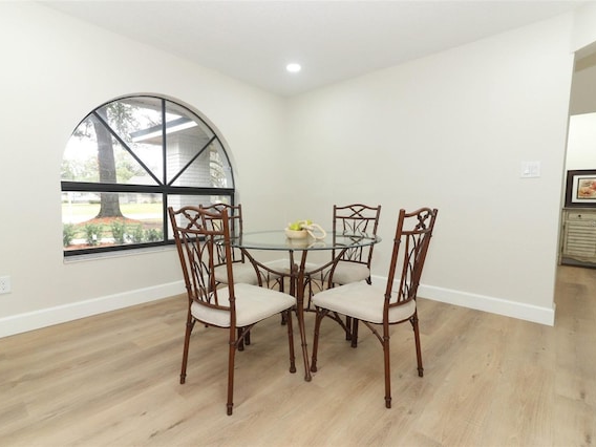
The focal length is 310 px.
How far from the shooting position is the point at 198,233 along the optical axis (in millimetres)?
1404

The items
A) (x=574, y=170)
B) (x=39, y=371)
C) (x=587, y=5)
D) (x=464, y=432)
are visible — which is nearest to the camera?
(x=464, y=432)

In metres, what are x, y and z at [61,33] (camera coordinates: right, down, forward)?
(-1.76, -1.41, 2.28)

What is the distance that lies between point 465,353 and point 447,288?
108cm

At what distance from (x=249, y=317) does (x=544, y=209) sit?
8.03ft

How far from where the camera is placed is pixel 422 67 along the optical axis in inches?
121

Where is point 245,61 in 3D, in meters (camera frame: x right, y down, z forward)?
(-0.53, -1.61, 3.09)

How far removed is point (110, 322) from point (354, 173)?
277 centimetres

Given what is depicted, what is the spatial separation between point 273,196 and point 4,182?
2.62 meters

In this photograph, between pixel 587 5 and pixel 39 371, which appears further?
pixel 587 5

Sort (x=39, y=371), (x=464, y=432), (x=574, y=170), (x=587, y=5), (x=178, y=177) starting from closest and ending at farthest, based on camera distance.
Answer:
(x=464, y=432)
(x=39, y=371)
(x=587, y=5)
(x=178, y=177)
(x=574, y=170)

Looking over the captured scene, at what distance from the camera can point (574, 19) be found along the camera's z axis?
2.32 m

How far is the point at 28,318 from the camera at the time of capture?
2.23m

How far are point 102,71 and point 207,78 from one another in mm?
1029

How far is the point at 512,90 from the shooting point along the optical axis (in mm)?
2606

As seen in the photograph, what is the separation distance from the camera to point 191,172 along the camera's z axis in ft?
11.0

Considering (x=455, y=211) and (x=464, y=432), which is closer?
(x=464, y=432)

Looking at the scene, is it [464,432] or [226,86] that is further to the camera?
[226,86]

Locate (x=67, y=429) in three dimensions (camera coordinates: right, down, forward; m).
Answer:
(-0.98, 0.88, 1.31)

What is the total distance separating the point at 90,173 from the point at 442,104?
320 centimetres

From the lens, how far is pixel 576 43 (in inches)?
90.5

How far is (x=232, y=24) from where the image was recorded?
96.2 inches

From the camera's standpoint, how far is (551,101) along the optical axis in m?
2.43
